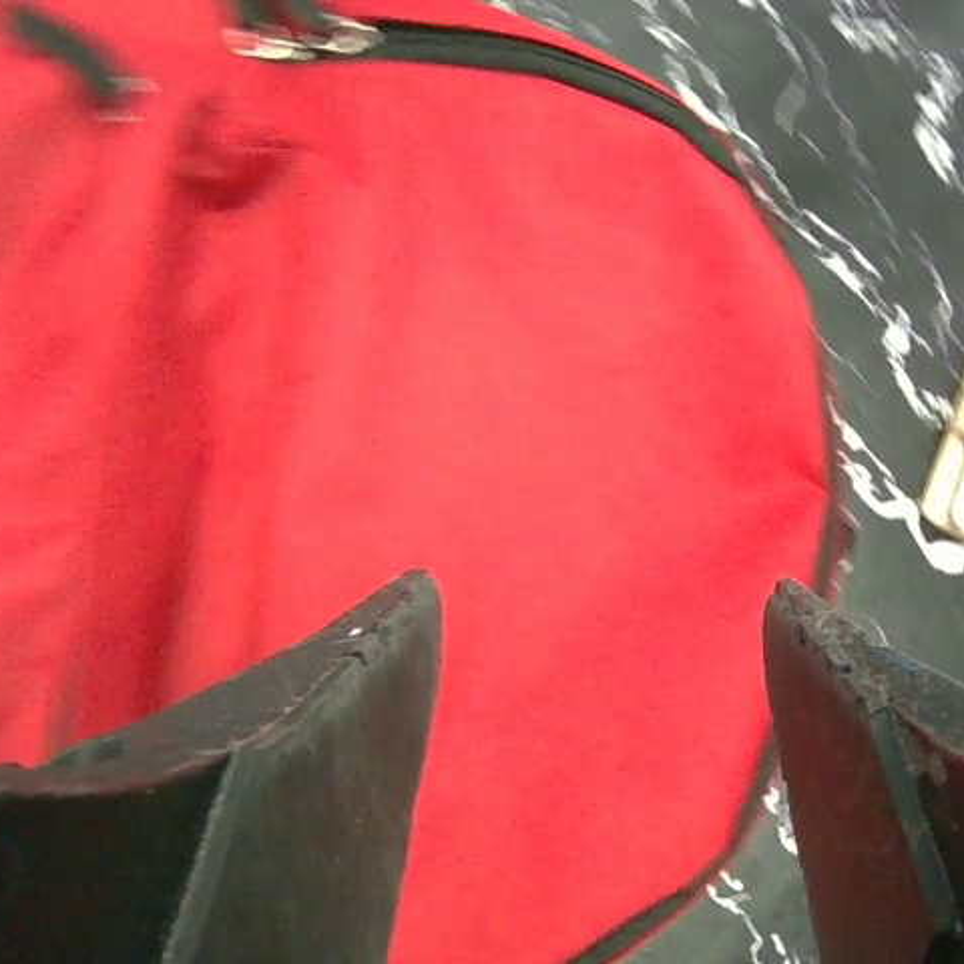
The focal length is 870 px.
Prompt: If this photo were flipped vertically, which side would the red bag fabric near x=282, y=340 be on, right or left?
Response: left

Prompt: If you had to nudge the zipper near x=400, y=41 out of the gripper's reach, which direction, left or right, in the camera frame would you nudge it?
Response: left

